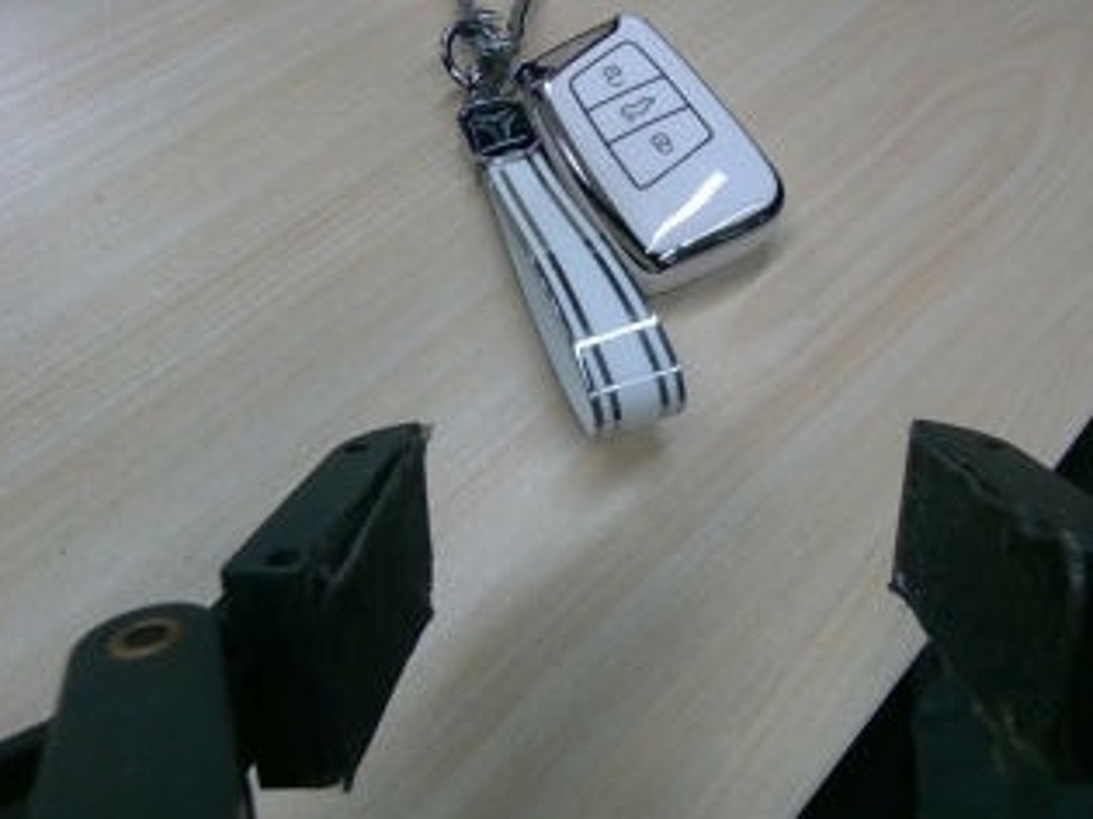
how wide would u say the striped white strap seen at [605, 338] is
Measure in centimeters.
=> 1.9
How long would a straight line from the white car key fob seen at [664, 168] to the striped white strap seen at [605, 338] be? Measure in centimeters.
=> 4.6
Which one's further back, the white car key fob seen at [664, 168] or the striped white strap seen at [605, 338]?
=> white car key fob
